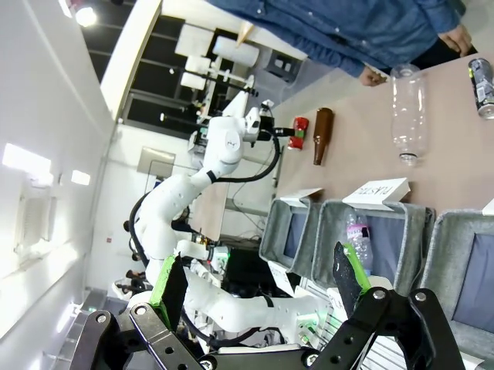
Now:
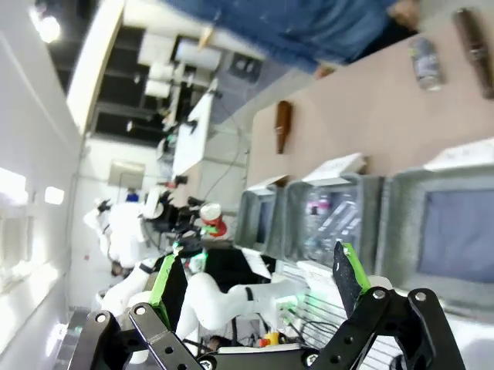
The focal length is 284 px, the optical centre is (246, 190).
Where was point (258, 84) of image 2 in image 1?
[296, 84]
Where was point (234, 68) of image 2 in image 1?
[272, 66]
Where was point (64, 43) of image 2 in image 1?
[100, 28]
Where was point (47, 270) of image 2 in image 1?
[67, 250]
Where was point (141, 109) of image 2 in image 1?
[176, 100]
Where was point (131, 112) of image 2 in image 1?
[165, 102]
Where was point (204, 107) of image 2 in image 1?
[240, 104]
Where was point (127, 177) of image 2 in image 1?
[157, 165]
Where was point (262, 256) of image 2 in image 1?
[289, 273]
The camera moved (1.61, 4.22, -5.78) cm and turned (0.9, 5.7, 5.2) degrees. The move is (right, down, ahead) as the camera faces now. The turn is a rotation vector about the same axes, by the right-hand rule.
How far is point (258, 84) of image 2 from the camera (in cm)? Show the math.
Match in image 1: (296, 84)
Lens distortion: too large to triangulate
Estimated depth ≈ 350.8 cm
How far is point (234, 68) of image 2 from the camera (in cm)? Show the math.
Match in image 1: (272, 66)
Lens distortion: too large to triangulate
Estimated depth ≈ 349.4 cm
